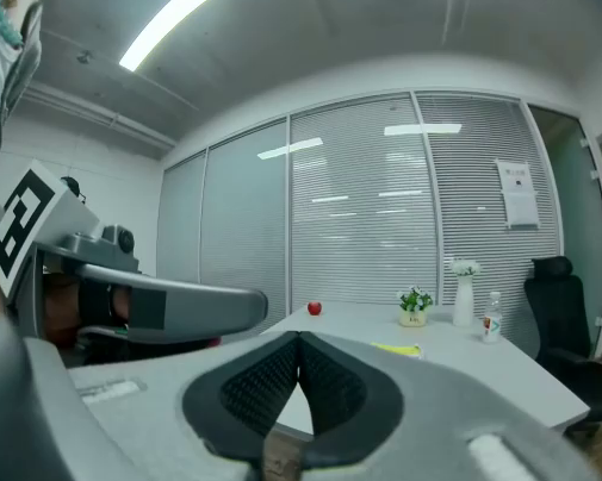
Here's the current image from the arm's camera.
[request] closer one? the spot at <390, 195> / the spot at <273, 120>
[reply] the spot at <390, 195>
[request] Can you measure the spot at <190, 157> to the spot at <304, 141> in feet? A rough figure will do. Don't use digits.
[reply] six feet
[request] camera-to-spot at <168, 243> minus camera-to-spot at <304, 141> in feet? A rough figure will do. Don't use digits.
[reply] two feet
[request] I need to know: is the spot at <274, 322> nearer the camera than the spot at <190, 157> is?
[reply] yes
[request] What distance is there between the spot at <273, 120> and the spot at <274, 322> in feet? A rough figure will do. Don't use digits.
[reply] six feet
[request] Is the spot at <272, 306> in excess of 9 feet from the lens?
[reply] no
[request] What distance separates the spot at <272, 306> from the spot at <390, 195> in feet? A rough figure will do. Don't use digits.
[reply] four feet
